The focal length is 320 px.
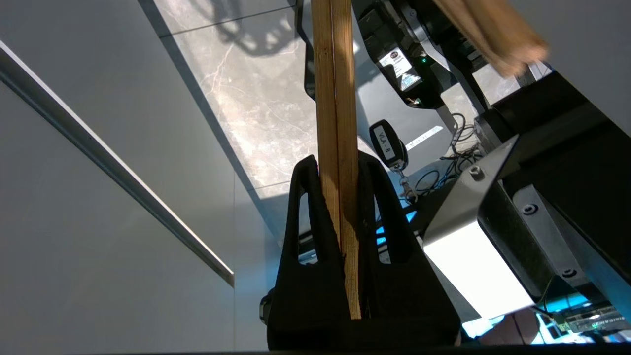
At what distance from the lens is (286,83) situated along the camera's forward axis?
847 millimetres

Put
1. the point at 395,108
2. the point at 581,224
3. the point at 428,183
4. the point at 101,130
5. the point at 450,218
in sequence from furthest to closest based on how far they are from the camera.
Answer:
the point at 428,183 → the point at 395,108 → the point at 101,130 → the point at 450,218 → the point at 581,224

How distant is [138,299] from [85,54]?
0.989ft

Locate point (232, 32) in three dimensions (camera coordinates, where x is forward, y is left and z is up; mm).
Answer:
(724, 176, 338)

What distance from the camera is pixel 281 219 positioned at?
1342 millimetres

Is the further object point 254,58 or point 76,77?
point 254,58

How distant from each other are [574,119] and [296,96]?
70.7 centimetres

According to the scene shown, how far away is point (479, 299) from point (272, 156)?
2.670 ft

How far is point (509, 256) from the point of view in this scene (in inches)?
11.02

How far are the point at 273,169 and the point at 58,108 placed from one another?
0.776 metres

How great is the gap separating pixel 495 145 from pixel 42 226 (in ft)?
1.458

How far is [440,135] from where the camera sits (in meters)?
0.706

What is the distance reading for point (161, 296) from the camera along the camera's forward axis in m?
0.441

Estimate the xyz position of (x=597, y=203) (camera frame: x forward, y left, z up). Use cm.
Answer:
(19.7, -17.8, -1.3)

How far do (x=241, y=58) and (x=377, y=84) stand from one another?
1.187 feet

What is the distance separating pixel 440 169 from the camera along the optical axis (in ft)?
3.914

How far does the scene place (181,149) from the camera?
24.01 inches

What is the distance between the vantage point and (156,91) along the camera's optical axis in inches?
21.84

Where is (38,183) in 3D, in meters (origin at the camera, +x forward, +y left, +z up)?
(0.290, 0.245, -0.001)

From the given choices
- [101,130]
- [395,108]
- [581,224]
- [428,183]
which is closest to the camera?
[581,224]

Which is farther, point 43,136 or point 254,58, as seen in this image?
point 254,58

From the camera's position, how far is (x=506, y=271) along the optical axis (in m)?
0.287
